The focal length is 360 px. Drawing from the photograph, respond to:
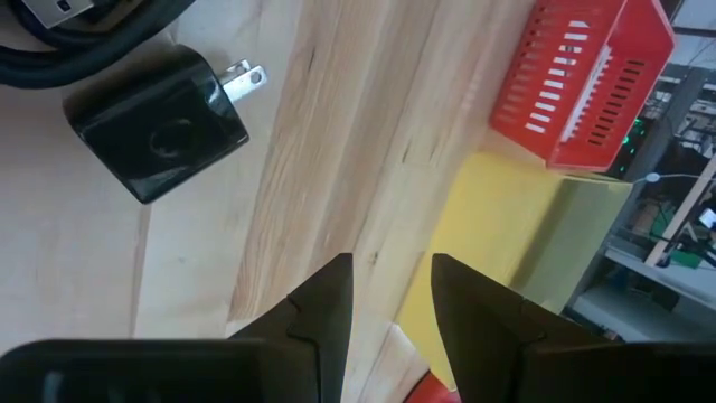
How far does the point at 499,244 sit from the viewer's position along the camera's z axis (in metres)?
0.398

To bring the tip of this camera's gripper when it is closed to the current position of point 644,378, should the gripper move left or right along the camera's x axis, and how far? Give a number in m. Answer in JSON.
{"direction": "right", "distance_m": 0.018}

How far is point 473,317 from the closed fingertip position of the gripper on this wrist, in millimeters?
36

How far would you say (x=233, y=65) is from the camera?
0.434 ft

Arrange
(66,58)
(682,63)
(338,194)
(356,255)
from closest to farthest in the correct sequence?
(66,58)
(338,194)
(356,255)
(682,63)

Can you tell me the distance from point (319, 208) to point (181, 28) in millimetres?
106

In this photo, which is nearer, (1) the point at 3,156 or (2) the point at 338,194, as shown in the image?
(1) the point at 3,156

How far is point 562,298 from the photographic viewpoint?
444 mm

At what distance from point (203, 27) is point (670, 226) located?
318.4 cm

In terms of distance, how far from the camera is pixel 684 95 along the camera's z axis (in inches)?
88.53

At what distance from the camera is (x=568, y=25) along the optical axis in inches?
8.71

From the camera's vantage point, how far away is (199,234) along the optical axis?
6.25 inches

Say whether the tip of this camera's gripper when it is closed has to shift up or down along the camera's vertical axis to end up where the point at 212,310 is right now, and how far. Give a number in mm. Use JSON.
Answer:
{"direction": "down", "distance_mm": 35}

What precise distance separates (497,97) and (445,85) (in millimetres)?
64

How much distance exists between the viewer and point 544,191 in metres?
0.417

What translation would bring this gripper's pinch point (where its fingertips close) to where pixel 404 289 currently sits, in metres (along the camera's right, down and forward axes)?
(0.026, 0.053, 0.194)

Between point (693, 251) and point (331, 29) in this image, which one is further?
point (693, 251)

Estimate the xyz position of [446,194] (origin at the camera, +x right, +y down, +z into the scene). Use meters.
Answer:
(0.066, -0.007, 0.279)

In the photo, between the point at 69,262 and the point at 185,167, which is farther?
the point at 69,262

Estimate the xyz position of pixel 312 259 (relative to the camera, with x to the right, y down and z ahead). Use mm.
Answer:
(-28, 33, 214)

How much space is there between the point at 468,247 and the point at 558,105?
0.535 feet

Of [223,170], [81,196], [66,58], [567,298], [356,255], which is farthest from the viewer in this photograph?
[567,298]

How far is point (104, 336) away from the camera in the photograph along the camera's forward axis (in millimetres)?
151

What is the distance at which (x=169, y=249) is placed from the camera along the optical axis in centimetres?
15.3

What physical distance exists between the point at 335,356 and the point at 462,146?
217 mm

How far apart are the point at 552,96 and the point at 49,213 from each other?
0.259 meters

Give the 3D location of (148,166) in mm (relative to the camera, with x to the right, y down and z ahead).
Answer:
(-60, -11, 102)
